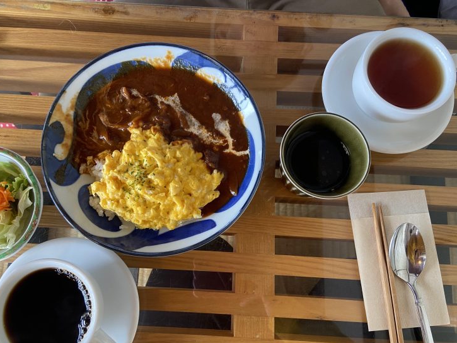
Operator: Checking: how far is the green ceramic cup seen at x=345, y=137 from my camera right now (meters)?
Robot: 0.446 meters
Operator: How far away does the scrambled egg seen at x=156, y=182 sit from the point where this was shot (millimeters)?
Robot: 437 millimeters
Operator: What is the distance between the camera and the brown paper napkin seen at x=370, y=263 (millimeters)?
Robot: 455 millimeters
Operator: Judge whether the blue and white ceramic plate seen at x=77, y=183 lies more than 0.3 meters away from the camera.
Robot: yes
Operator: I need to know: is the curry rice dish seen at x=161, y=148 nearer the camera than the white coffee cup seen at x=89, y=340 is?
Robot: no
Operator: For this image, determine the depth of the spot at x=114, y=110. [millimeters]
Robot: 472 millimeters
